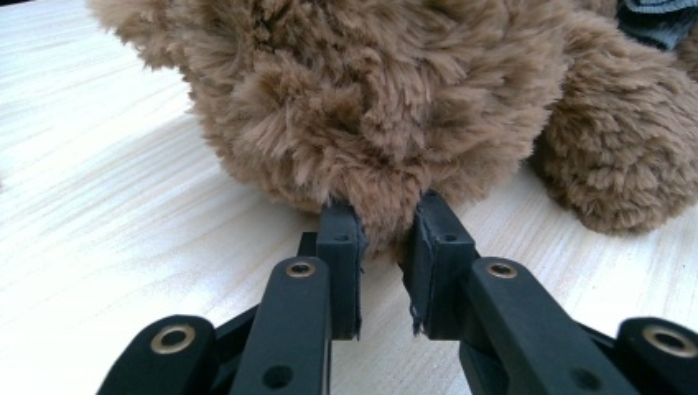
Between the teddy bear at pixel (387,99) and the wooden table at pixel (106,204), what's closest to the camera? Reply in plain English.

In the comparison between the teddy bear at pixel (387,99) and the wooden table at pixel (106,204), the closer to the camera is the teddy bear.

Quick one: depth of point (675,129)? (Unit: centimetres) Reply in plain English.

From the viewpoint of this photo, point (675,129) is 11.8 cm away.

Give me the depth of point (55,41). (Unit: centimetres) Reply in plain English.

From the lens, point (55,41) is about 27.1 cm away.

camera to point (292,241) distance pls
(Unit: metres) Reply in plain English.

Point (292,241) appears at a camera distance of 0.150 m.

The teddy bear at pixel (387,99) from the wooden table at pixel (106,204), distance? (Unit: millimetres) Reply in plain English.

As the crow flies, the teddy bear at pixel (387,99) to the wooden table at pixel (106,204) is 143 mm.

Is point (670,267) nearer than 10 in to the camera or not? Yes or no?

Yes.

